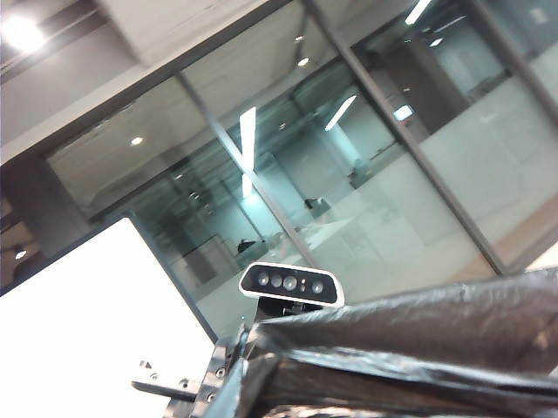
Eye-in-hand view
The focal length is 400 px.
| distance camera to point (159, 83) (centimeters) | 282 |
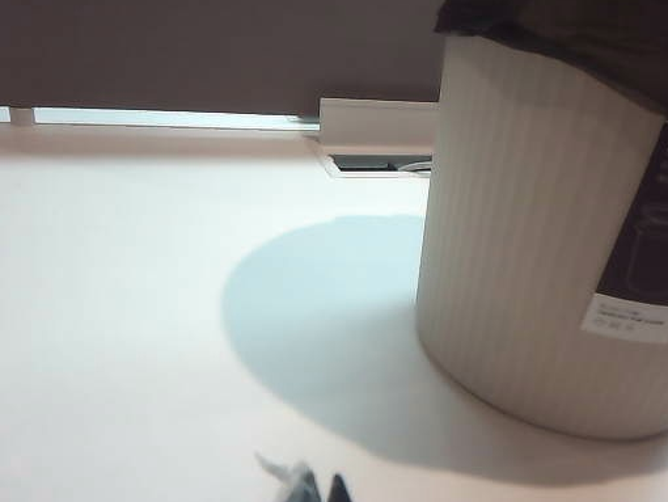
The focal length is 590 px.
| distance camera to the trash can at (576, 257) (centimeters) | 26 |
